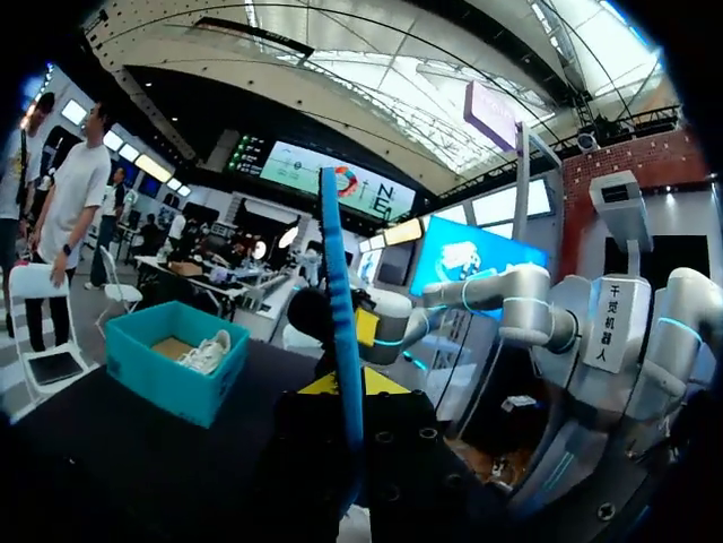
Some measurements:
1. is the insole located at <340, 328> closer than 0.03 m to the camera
No
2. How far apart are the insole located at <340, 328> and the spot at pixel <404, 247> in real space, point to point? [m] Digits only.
6.63
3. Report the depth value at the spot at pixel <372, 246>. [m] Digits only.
7.32
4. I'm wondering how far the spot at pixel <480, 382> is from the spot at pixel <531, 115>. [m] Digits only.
3.85
